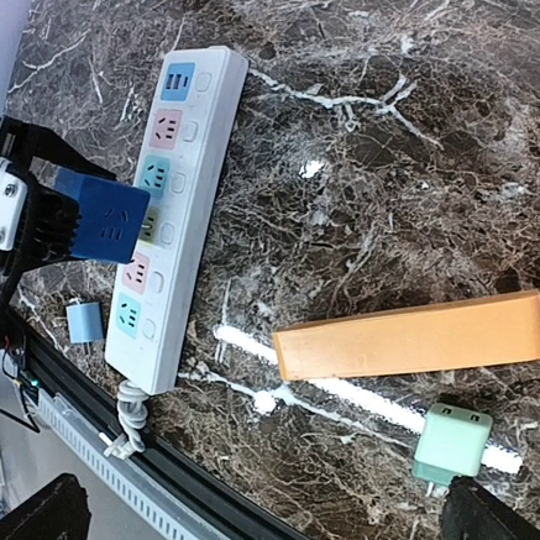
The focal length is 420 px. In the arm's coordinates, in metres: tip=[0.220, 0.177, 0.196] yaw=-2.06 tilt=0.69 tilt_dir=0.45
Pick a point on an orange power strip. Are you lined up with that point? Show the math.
Orange power strip: pixel (407, 341)
Going straight down, the gripper lands at: (416, 377)
Error right in the picture ~ -0.005 m
Error up in the picture ~ 0.019 m
Picture right, in the arm's axes = (cos(yaw), sin(yaw)) = (cos(-2.06), sin(-2.06)) = (-0.470, -0.883)
Picture up, in the arm's axes = (-sin(yaw), cos(yaw)) = (0.883, -0.470)
Move = error right * picture right + error up * picture up = -0.005 * (-0.470, -0.883) + 0.019 * (0.883, -0.470) = (0.019, -0.005) m
Goal = tip + move = (0.220, 0.177) + (0.019, -0.005) = (0.239, 0.172) m
Length of the move = sqrt(0.019**2 + (-0.005)**2) = 0.01965 m
Lined up (within 0.02 m)? 0.01965 < 0.02, so yes
